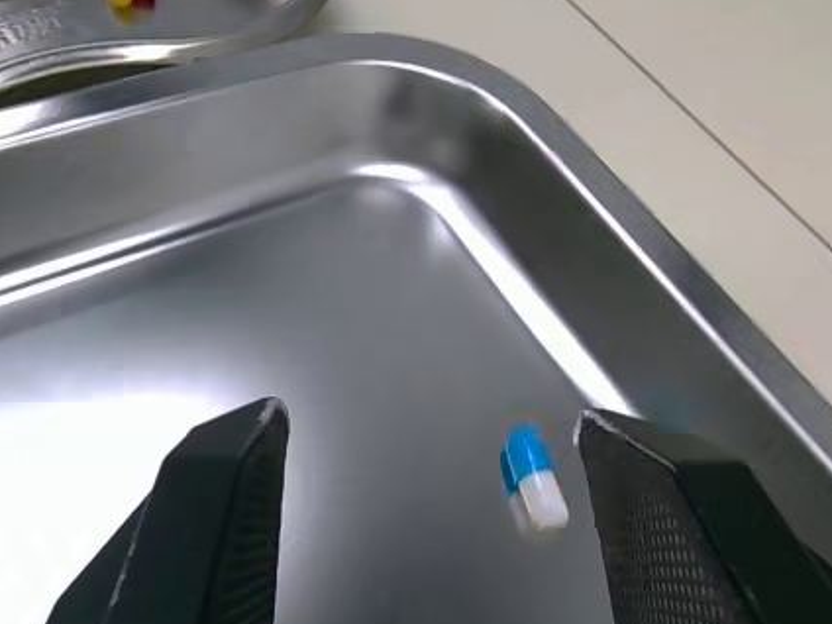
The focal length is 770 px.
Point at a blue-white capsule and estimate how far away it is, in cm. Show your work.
Location: (538, 507)
Opposite edges: (513, 430), (547, 531)
Apparent span = sqrt((547 - 513)^2 + (531 - 430)^2) = 107 px
Actual span ≈ 2.2 cm
Depth = focal length * actual span / apparent span = 770 * 2.2 / 107 = 15.8 cm
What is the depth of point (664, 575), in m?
0.075
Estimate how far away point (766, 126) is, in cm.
23.8
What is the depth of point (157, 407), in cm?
15.5
